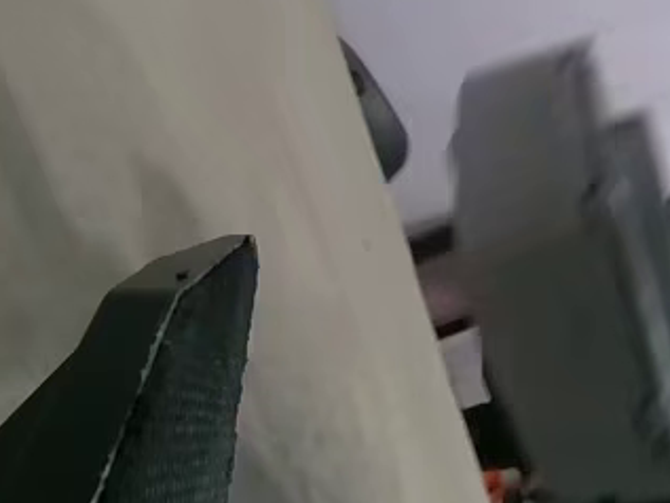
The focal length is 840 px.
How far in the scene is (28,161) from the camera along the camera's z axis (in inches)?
8.33

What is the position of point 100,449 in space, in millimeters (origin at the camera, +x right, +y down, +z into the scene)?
(-17, 15, 65)

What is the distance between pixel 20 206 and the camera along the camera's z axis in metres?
0.202

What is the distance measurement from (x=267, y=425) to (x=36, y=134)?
0.425ft

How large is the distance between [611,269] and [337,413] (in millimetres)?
280

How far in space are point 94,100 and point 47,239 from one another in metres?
0.064

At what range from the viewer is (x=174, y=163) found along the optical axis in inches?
11.65

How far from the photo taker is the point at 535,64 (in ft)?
0.424

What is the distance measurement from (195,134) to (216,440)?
248 millimetres

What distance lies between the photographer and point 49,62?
0.237m

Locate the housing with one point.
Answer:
(571, 290)

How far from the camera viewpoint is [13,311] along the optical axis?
0.609 feet

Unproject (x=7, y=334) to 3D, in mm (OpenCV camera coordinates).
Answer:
(-67, 17, 181)

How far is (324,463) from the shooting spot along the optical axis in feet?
1.099

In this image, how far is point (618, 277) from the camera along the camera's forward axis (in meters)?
0.107

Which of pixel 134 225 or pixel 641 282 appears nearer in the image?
pixel 641 282

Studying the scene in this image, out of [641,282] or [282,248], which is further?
[282,248]

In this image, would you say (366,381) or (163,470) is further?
(366,381)
